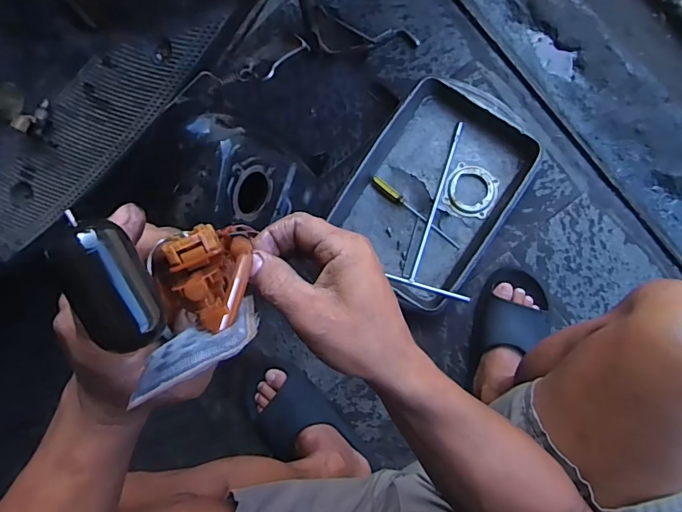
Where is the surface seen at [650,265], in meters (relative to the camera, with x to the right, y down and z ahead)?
(0.518, 0.016, 0.710)

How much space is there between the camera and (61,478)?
29.7 cm

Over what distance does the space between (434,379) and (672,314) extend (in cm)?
18.8

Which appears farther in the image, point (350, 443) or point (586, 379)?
point (350, 443)

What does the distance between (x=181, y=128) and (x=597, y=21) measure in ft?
2.405

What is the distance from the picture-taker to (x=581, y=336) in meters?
0.404

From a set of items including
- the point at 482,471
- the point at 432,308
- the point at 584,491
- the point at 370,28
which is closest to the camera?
the point at 482,471

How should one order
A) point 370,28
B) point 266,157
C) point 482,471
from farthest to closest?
1. point 370,28
2. point 266,157
3. point 482,471

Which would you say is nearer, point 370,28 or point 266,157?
point 266,157

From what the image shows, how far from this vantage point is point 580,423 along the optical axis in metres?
0.364

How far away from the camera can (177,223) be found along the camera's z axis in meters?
0.564

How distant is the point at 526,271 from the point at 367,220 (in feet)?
0.936

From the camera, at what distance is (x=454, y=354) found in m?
0.751

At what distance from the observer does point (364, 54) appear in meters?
0.797

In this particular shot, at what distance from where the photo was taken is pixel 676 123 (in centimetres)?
74.1

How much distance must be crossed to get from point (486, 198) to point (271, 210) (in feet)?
1.189

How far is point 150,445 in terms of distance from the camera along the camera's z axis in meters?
0.824

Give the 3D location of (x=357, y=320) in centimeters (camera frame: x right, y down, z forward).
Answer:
(1.0, 3.9, 27.0)

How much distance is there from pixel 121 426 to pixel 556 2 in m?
0.916

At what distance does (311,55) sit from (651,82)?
23.86 inches

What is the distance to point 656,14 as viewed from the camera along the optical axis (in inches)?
30.82

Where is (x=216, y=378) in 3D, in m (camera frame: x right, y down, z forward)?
(-0.219, 0.219, 0.829)

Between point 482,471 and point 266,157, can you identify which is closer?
point 482,471
